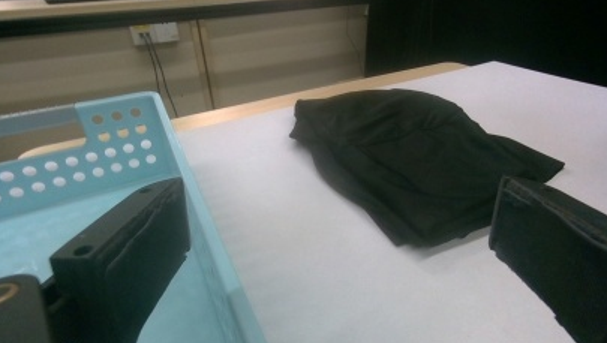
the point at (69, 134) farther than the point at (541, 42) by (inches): 10
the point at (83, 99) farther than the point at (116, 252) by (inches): 46
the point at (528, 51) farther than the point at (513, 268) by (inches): 37
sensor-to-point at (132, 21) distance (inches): 46
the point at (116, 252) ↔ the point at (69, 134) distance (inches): 58
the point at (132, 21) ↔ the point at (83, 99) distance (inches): 14
